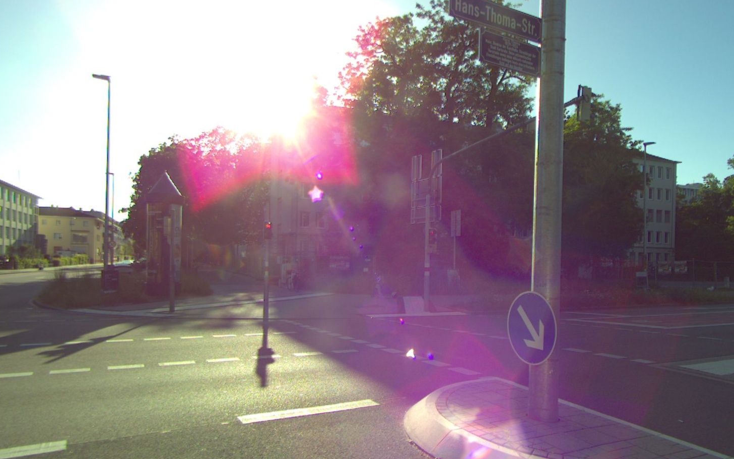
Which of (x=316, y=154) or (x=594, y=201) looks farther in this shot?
(x=316, y=154)

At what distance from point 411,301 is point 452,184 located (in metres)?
15.3

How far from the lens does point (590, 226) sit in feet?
121

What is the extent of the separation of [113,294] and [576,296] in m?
18.9

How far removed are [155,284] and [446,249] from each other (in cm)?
1461

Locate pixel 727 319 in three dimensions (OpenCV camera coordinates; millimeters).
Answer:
(10294, 2465, 13942)

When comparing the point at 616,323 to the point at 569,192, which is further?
the point at 569,192

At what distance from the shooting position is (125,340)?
9.63 metres

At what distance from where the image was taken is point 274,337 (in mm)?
10250

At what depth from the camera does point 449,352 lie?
8260mm

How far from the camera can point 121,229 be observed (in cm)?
4078

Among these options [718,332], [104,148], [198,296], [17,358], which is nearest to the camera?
[17,358]

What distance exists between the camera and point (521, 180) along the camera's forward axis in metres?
29.8

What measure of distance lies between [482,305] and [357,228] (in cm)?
1473

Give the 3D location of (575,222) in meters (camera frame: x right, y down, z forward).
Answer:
(13.23, -0.42, 31.53)

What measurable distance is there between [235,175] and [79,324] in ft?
197

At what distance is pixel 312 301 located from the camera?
64.7 ft

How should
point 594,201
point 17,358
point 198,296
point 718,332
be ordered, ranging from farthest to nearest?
1. point 594,201
2. point 198,296
3. point 718,332
4. point 17,358

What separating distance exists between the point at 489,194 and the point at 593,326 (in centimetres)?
1712

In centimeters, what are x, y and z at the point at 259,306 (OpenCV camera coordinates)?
(-388, 268, 1780)

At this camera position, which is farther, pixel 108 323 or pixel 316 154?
pixel 316 154

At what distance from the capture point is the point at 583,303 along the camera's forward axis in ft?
67.2

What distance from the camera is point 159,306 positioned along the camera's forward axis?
17.7 metres
